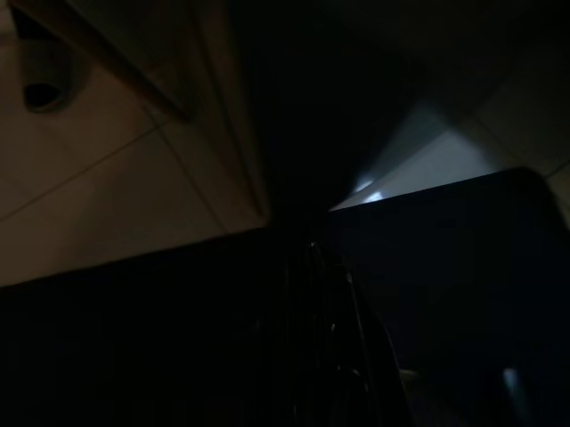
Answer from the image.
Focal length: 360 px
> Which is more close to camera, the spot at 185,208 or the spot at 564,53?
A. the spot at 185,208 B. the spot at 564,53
A
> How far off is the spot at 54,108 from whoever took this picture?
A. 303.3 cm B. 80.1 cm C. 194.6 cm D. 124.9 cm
B
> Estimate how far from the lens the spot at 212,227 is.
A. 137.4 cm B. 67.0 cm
B
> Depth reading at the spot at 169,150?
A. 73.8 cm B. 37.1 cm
A
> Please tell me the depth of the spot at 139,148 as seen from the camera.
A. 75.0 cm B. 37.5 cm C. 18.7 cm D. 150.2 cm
A
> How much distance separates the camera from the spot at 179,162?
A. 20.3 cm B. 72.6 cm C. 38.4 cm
B
